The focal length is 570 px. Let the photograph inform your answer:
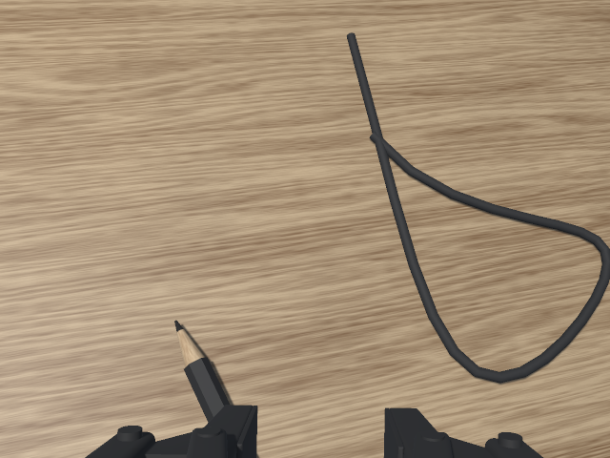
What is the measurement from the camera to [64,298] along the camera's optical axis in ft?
0.796

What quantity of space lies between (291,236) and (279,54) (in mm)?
108

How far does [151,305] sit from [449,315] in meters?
0.134

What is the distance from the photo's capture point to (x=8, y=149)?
0.878 feet

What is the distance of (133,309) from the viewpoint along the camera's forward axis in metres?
0.244

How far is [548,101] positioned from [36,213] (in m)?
0.275

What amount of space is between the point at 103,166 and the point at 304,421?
0.148 metres

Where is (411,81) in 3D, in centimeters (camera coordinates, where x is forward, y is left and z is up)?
(31.4, -6.0, 8.2)

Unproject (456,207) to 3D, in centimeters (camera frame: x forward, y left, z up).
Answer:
(28.4, -7.7, 1.1)

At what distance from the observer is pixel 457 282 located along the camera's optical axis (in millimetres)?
267

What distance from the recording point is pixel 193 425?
22.8 cm

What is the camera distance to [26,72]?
11.26 inches

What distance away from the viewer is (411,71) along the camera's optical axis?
0.317 m

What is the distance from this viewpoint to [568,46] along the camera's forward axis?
13.41 inches

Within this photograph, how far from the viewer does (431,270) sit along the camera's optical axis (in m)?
0.268

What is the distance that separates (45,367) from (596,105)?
31.6cm

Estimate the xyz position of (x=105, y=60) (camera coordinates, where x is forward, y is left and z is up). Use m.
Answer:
(0.294, 0.102, 0.086)
